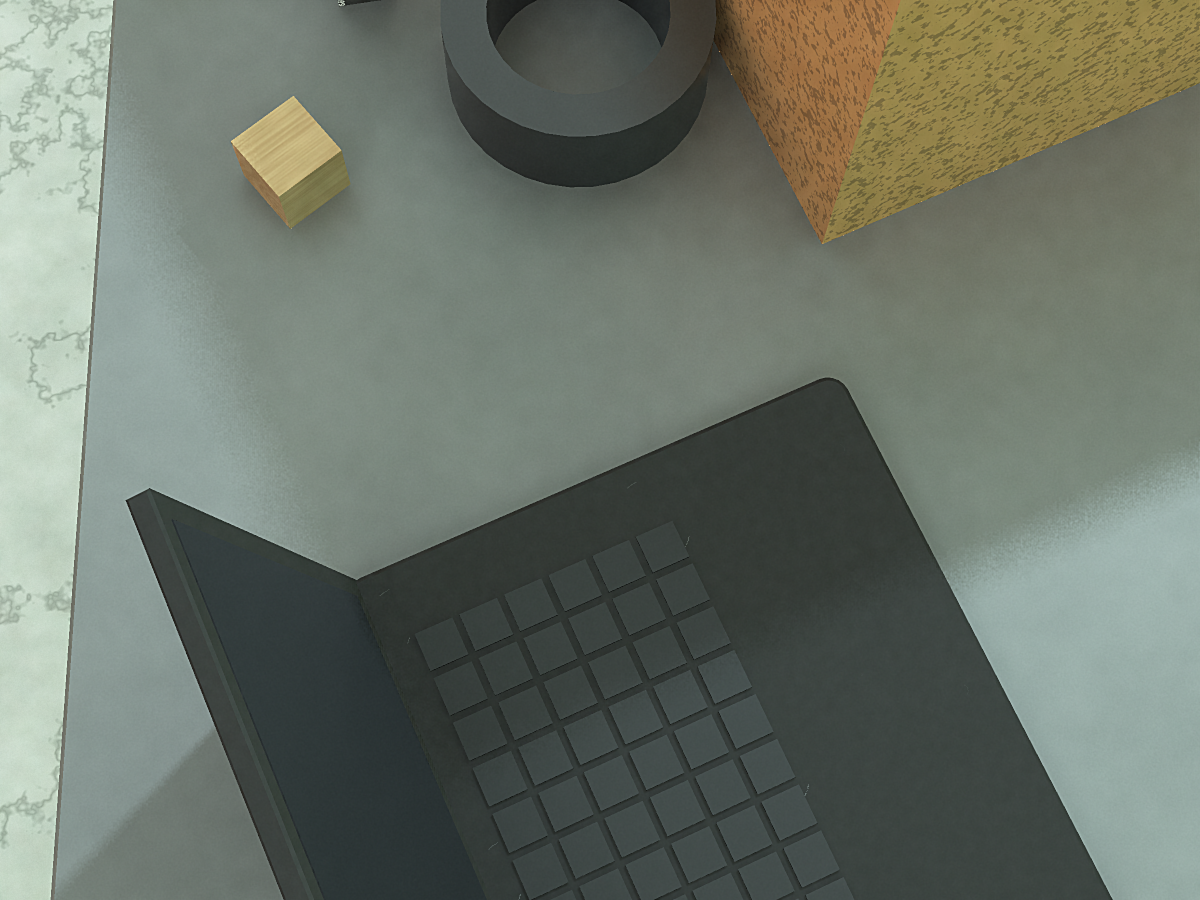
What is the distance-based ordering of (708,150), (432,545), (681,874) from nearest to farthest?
(681,874) < (432,545) < (708,150)

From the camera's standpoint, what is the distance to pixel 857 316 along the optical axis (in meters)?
0.78

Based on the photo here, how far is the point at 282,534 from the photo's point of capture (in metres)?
0.75

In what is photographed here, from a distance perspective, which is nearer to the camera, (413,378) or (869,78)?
(869,78)

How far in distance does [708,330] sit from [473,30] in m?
0.16

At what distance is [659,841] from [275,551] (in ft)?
0.61

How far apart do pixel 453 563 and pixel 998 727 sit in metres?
0.22

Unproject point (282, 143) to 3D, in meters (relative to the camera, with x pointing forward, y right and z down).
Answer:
(0.765, -0.130, -0.126)

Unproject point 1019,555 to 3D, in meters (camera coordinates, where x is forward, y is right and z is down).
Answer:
(0.752, 0.169, 0.043)

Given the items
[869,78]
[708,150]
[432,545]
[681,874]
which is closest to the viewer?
[869,78]

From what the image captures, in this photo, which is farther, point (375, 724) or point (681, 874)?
point (681, 874)

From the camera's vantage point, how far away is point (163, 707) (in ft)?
2.39

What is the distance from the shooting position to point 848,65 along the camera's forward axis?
67.1 centimetres

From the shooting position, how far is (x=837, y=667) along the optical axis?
28.57 inches

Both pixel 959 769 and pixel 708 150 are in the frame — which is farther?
pixel 708 150

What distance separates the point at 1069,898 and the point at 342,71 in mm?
455

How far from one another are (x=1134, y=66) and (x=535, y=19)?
25.6 cm

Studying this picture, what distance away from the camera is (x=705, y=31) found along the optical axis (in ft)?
2.51

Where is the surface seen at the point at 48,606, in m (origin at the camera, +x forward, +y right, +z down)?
(1.571, -0.465, 0.132)

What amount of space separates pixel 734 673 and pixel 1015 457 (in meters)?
0.15

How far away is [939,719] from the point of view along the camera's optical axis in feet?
2.36

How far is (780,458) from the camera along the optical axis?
0.75m

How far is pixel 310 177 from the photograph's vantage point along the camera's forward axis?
76.4cm
